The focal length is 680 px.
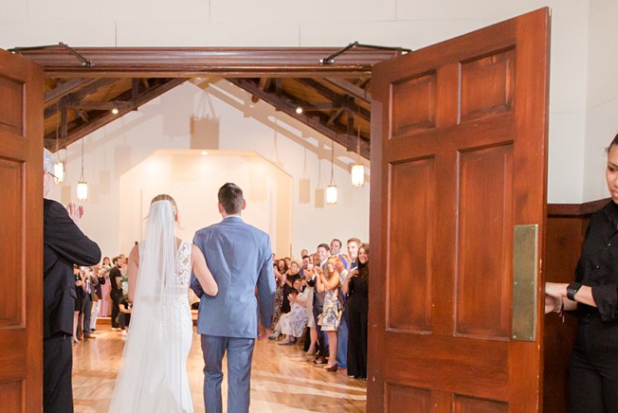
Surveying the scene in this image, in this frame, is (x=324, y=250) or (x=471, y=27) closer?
(x=471, y=27)

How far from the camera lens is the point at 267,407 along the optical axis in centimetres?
584

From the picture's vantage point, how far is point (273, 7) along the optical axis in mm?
3198

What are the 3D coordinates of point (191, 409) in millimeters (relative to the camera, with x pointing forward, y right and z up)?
(2824, -498, -872)

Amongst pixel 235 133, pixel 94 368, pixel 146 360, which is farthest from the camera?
pixel 235 133

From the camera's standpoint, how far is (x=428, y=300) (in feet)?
9.00

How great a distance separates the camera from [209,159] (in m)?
14.6

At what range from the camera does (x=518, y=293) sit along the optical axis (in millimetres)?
2473

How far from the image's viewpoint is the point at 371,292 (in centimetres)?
296

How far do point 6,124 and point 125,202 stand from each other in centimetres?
1135

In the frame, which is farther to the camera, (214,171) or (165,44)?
(214,171)

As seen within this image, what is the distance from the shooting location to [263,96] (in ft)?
41.7

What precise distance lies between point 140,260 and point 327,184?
10463 millimetres

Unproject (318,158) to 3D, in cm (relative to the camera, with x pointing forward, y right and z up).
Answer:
(1352, 8, 85)

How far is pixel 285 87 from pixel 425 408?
1048 centimetres

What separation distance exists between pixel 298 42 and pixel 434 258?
115 cm

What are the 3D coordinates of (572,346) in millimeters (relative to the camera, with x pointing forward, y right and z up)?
(3114, 1073, -607)

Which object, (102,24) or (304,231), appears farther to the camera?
(304,231)

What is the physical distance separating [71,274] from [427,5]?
198cm

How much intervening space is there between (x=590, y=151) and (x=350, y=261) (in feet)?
20.7

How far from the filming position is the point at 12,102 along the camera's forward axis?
104 inches

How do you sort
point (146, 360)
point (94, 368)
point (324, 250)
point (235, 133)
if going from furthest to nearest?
point (235, 133) → point (324, 250) → point (94, 368) → point (146, 360)

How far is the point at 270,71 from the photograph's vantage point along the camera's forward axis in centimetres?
323
